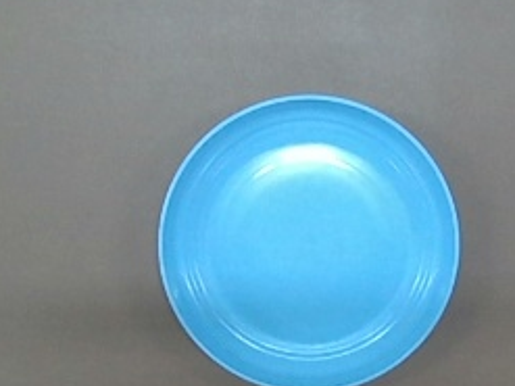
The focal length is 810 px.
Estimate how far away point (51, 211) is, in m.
0.551
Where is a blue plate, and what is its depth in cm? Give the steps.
Location: (309, 230)
Endpoints: (159, 243), (457, 243)
Span in pixels = 457 - 159 = 298 px
Real span: about 19.7 cm
Depth = focal length * real span / span in pixels = 810 * 19.7 / 298 = 53.5 cm
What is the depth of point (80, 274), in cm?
55.9
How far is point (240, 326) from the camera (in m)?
0.556
